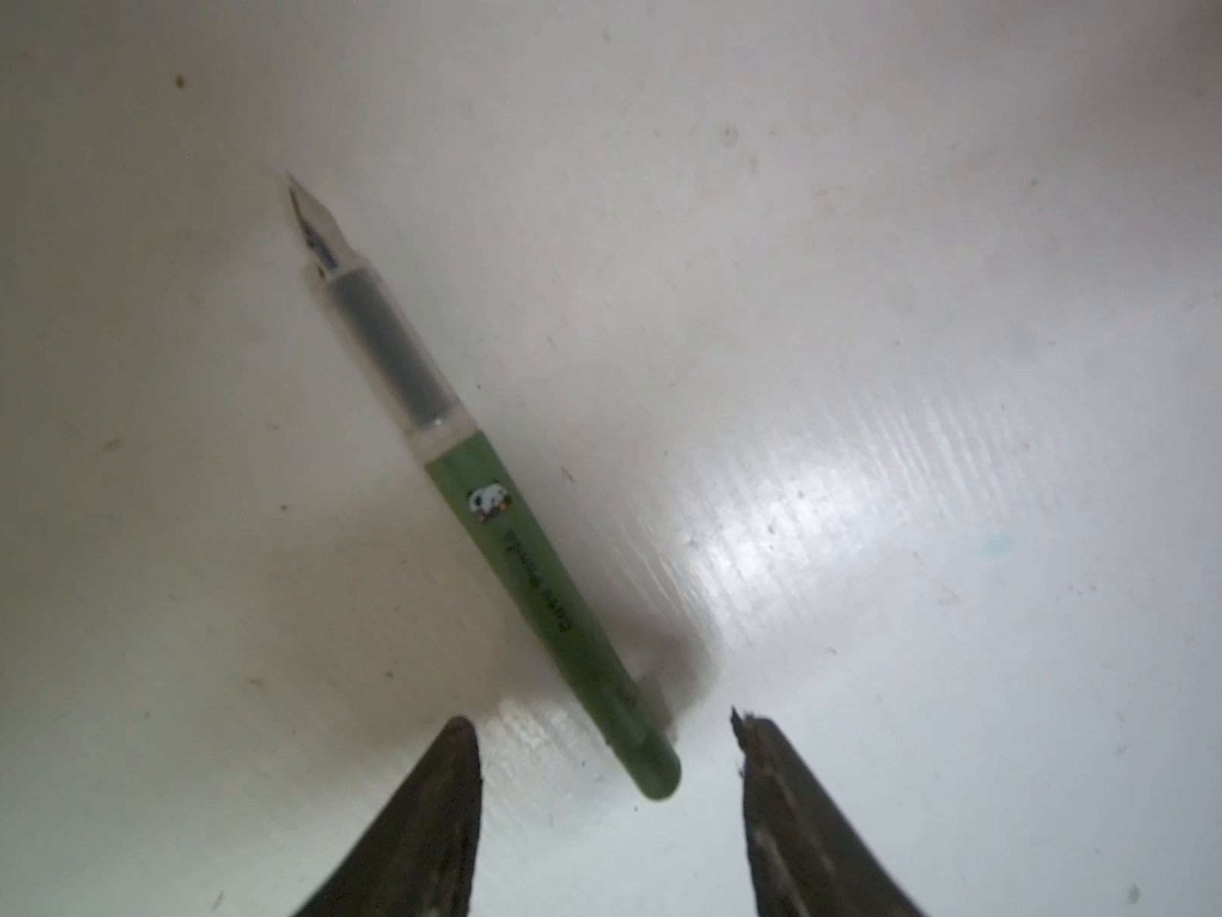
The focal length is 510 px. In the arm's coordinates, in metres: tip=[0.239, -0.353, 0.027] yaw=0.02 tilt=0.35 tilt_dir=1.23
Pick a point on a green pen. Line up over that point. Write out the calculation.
Green pen: pixel (492, 516)
Spot straight below the gripper: (603, 720)
Gap right in the picture ≈ -0.020 m
Gap up in the picture ≈ 0.040 m
Picture right, in the arm's axes = (cos(yaw), sin(yaw)) = (cos(0.02), sin(0.02)) = (1.000, 0.020)
Picture up, in the arm's axes = (-sin(yaw), cos(yaw)) = (-0.020, 1.000)
Move = gap right · picture right + gap up · picture up = -0.020 · (1.000, 0.020) + 0.040 · (-0.020, 1.000) = (-0.021, 0.040) m
Goal = tip + move = (0.239, -0.353) + (-0.021, 0.040) = (0.218, -0.313) m
Length of the move = √((-0.021)² + 0.040²) = 0.045 m
Lined up before the move (within 0.02 m)? 0.045 ≥ 0.02, so no
